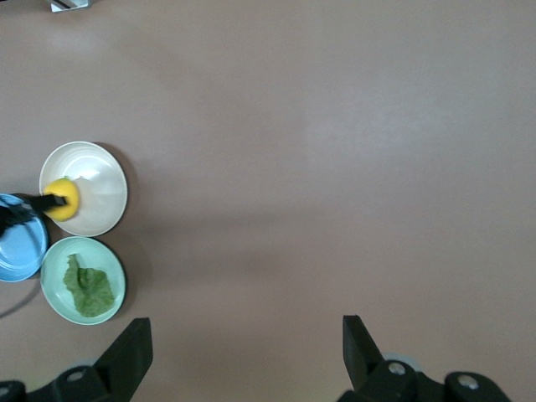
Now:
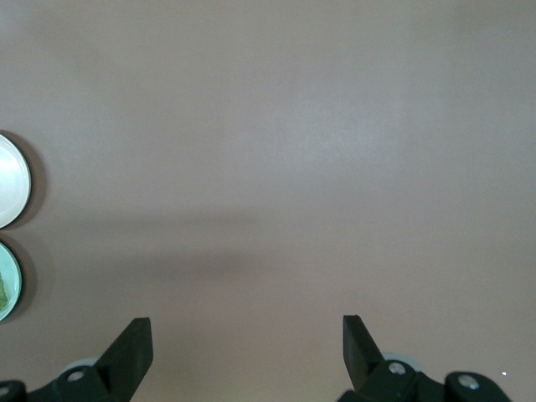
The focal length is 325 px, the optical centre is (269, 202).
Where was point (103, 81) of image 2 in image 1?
[185, 85]
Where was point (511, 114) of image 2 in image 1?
out of view
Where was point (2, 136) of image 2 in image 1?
[100, 147]
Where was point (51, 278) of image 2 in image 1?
[150, 277]
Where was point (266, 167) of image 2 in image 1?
[352, 153]
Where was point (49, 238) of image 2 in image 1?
[146, 239]
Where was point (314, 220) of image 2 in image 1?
[407, 205]
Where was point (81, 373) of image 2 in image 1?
on the gripper
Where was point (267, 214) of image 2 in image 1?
[356, 202]
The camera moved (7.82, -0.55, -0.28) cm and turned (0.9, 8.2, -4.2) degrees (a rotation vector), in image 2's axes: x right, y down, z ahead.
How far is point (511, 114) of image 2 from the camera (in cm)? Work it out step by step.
In image 1: out of view, so can't triangulate
Depth by eye ≈ 59.9 cm
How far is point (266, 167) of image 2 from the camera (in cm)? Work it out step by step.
In image 1: (352, 153)
Lens distortion: small
Without the rotation = (352, 153) rotated by (-0.9, -8.2, 4.2) degrees = (307, 164)
Shift in x = 307 - 266 = 41 px
Pixels from centre = 307 - 269 = 38 px
Depth = (focal length * move right - pixels from centre * move ahead) / shift = (325 * 7.82 - 38 * (-0.28)) / 41 = (2541.5 - (-10.64)) / 41 = 2552.14 / 41 = 62.2 cm
